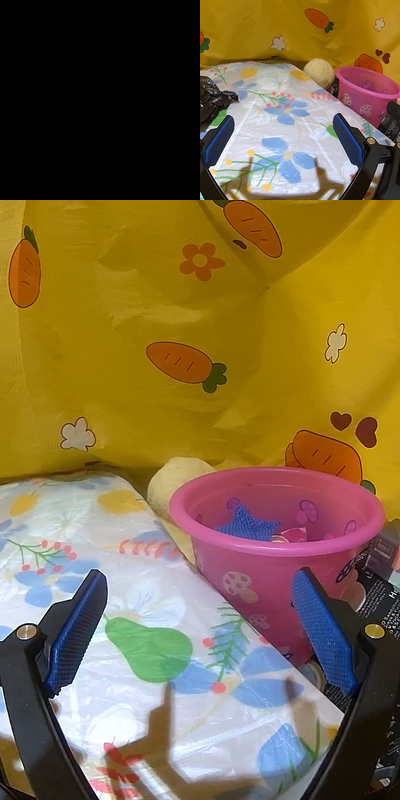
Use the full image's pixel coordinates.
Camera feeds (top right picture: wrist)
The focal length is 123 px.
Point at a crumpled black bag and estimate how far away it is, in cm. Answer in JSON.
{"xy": [210, 99], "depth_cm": 24.8}
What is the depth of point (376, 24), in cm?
38.8
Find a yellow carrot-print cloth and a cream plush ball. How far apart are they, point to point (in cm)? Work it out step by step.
Yellow carrot-print cloth: pixel (285, 14), depth ≈ 42.7 cm
Cream plush ball: pixel (318, 75), depth ≈ 47.4 cm
Offset across the image ≈ 26.9 cm
Depth offset = 47.4 − 42.7 = 4.7 cm
Distance = √(offset across the image² + depth offset²) = √(26.9² + 4.7²) = 27.3 cm
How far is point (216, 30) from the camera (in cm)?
37.2
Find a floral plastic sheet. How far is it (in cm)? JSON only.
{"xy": [285, 95], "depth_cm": 33.5}
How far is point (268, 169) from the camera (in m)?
0.157
